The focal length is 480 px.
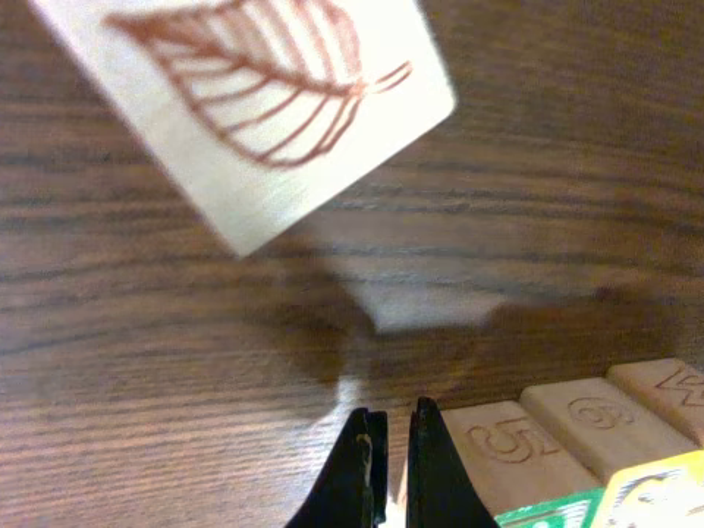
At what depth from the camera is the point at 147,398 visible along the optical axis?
90mm

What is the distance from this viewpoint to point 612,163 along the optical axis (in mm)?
107

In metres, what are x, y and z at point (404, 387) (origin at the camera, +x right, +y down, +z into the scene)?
(0.012, 0.029, 0.109)

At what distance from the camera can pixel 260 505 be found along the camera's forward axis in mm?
107

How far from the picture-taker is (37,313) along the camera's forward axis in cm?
7.8

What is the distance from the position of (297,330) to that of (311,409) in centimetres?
2.0

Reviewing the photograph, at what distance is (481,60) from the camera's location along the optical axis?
8.7 cm

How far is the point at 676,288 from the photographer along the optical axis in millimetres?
131

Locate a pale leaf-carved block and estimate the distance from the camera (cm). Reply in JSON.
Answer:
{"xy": [248, 119], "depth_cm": 4.8}

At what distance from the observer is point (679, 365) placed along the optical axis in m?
0.135

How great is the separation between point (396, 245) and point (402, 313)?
0.051ft

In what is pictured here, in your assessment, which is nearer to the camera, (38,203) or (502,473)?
(38,203)

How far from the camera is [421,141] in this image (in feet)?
0.293

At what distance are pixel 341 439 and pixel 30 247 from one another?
5.8 cm

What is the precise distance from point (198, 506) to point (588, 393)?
0.325 ft

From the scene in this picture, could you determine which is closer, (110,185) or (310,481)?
(110,185)

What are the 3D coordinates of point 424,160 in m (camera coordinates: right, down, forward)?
(0.014, -0.020, 0.091)

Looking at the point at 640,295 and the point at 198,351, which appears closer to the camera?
the point at 198,351
